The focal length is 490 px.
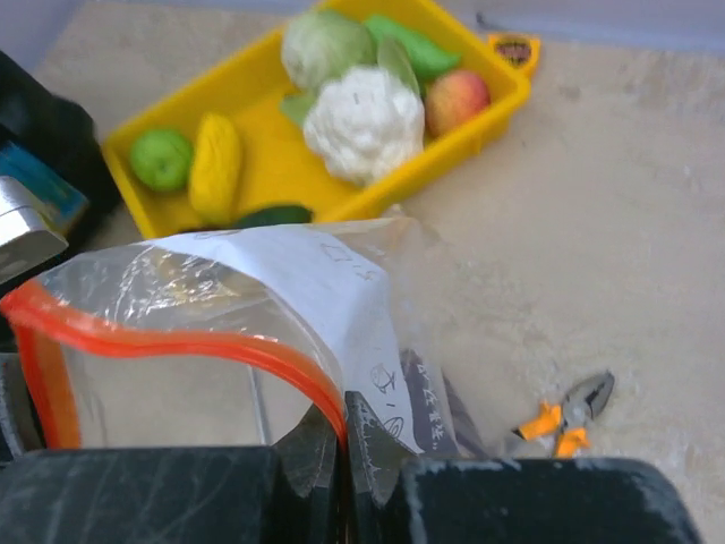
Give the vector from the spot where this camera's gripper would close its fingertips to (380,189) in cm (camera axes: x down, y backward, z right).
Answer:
(-10.8, -28.0, 2.1)

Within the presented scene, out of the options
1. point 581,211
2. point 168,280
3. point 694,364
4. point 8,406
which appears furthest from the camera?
point 581,211

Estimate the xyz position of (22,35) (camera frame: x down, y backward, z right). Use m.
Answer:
(-0.334, -0.679, -0.481)

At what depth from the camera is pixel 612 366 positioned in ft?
1.306

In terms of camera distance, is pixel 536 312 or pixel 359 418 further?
pixel 536 312

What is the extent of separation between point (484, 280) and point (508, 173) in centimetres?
11.5

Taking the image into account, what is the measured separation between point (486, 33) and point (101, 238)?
0.493 metres

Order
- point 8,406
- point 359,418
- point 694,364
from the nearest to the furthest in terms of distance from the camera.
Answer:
point 359,418, point 8,406, point 694,364

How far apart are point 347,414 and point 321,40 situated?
1.453ft

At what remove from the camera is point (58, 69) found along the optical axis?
0.666m

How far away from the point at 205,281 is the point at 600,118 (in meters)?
0.481

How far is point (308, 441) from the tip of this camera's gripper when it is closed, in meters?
0.051

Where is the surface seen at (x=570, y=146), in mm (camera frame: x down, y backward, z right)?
(-122, -484, 203)

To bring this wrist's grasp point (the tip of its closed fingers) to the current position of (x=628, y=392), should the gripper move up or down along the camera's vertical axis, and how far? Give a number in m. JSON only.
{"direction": "down", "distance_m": 0.057}

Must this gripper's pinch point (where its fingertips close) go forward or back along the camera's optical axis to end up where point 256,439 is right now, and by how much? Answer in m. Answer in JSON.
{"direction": "forward", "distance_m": 0.274}

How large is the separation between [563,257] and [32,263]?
0.399 m

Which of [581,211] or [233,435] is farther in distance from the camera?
[581,211]

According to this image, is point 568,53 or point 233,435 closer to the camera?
point 233,435

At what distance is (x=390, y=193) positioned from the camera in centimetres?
45.1

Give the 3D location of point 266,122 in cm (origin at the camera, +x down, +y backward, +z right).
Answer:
(-16.8, -55.3, -10.8)

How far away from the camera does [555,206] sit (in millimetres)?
462

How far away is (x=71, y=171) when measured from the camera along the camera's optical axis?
0.450 meters

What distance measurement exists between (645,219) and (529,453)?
233 millimetres

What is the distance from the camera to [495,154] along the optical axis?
495mm

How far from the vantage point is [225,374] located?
0.449 m

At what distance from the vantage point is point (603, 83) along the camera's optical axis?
1.668 feet

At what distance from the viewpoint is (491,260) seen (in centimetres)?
45.1
